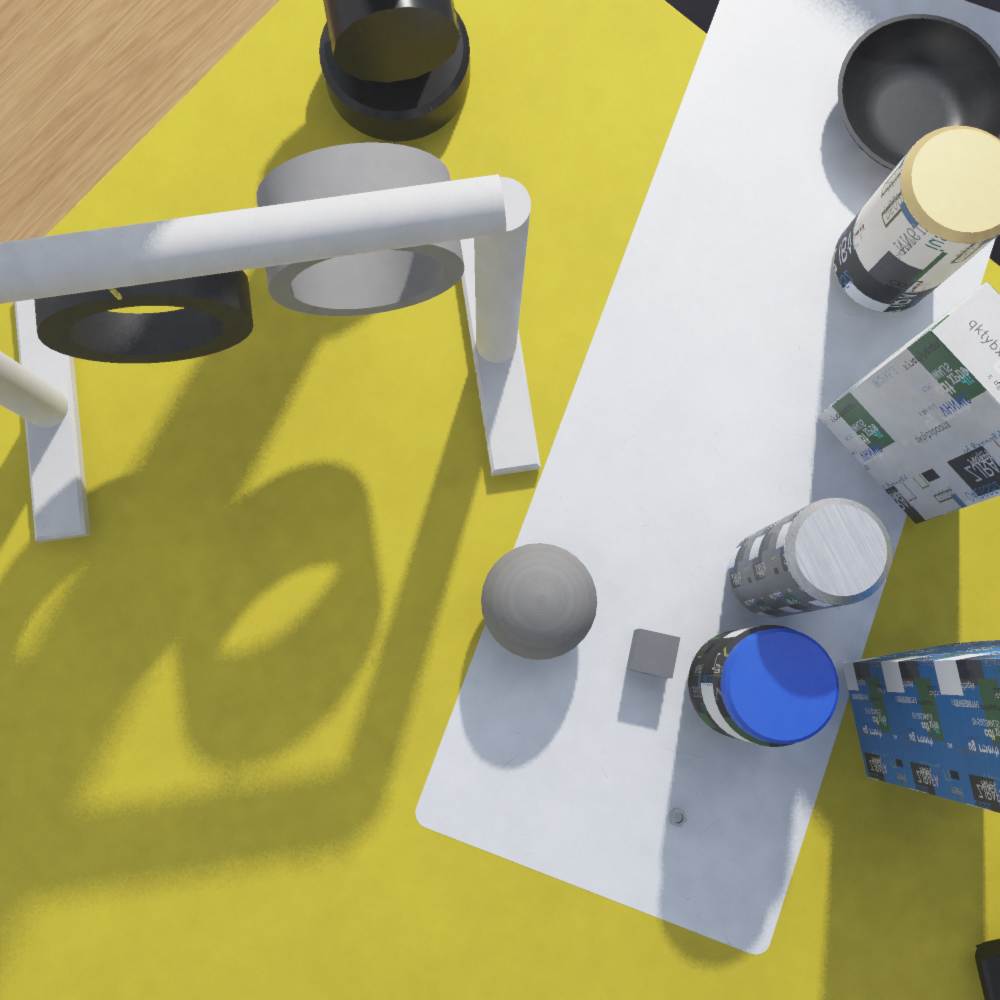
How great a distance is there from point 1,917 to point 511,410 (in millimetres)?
418

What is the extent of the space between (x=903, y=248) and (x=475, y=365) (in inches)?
10.02

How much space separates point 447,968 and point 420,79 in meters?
0.53

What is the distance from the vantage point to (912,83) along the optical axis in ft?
2.34

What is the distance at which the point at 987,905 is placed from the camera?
638 mm

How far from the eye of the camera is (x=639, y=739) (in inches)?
25.56

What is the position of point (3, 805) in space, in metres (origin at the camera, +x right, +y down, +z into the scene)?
(-0.290, 0.178, 0.638)

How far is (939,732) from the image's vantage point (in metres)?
0.53

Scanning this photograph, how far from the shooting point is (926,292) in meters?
0.66

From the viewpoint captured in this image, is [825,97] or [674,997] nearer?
[674,997]

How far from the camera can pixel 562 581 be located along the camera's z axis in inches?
23.61

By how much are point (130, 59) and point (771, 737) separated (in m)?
1.24

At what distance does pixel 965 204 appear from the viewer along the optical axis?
57.5 cm

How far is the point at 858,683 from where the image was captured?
63.5 cm

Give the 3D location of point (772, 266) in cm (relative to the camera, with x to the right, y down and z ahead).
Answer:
(17.4, -14.9, 69.7)

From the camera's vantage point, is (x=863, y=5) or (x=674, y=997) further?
(x=863, y=5)
